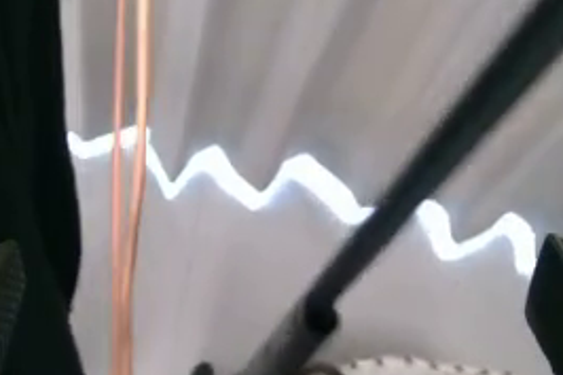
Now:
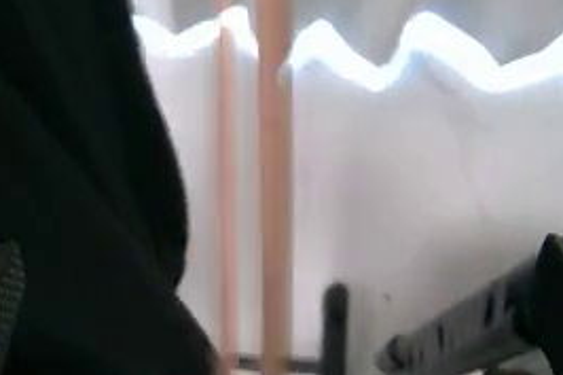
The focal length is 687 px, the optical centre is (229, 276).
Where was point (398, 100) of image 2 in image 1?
[273, 220]
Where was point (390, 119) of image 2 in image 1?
[266, 233]
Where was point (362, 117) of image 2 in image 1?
[243, 228]
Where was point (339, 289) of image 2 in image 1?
[206, 367]
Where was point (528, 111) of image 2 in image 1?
hidden
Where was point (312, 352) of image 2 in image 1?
out of view
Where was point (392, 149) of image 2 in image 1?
[265, 257]
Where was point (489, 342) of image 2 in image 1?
[294, 344]
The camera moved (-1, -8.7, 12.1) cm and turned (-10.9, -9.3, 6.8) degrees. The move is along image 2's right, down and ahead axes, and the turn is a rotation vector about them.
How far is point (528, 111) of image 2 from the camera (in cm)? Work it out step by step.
Same point in image 1: hidden, so can't triangulate
Depth: about 111.3 cm
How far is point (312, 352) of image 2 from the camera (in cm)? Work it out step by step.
Same point in image 1: out of view, so can't triangulate
Depth: about 103.4 cm
